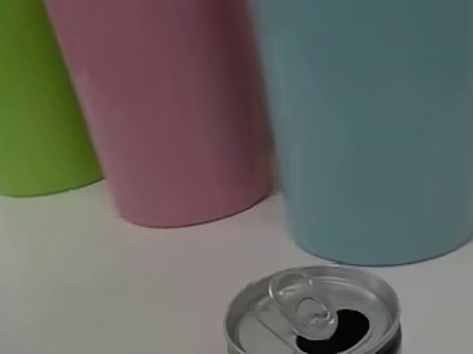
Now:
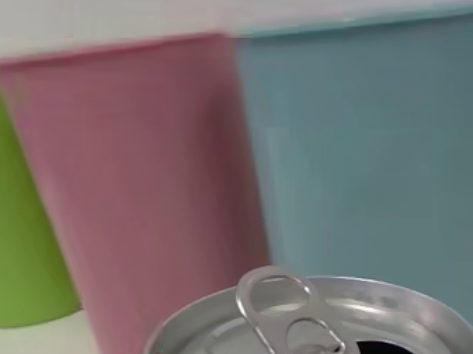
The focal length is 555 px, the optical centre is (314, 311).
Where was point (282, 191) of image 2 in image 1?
[277, 30]
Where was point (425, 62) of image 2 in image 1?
out of view
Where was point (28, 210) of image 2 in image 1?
[46, 80]
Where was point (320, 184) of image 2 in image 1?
[308, 19]
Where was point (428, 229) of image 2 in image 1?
[396, 59]
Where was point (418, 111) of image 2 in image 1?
out of view
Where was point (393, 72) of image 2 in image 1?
out of view
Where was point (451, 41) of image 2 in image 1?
out of view
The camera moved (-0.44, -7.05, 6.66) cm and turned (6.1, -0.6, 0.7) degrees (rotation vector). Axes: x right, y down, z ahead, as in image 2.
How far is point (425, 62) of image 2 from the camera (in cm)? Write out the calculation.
Same point in image 1: out of view, so can't triangulate
Depth ~ 21.2 cm
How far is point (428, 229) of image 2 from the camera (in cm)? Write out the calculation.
Same point in image 1: (396, 59)
Lens distortion: small
With the camera's turn undone = (396, 59) rotated by (-6.1, 0.6, -0.7) degrees = (396, 126)
Disparity in y = 126 - 229 = -103 px
Pixels from centre = 126 - 311 = -185 px
Depth = (focal length * move down - pixels from centre * move ahead) / disparity = (555 * (-7.05) - (-185) * 6.66) / (-103) = (-3912.75 - (-1232.1)) / (-103) = -2680.65 / (-103) = 26.0 cm
